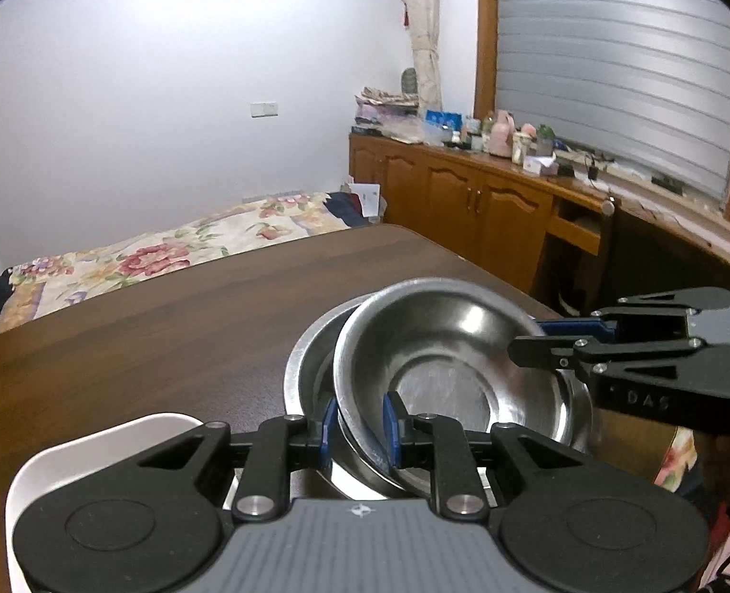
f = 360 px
Input: Depth to point (x=647, y=254), please. (in centimeters)
Output: 55.1 centimeters
Input: If I'm looking through this camera, how far away is the dark wood tabletop at pixel (x=169, y=321) (centimeters)?
Output: 31.1 centimeters
Input: Give me the range from the camera to point (x=213, y=364). (in centimeters)
Output: 26.5 centimeters
Input: Please estimate how far point (x=70, y=386) lies from the dark wood tabletop at pixel (x=169, y=321). (in centimeters)
Output: 12.1 centimeters
Input: I want to know how far point (x=457, y=453) is from the camera. (in centimeters)
Output: 8.0 centimeters
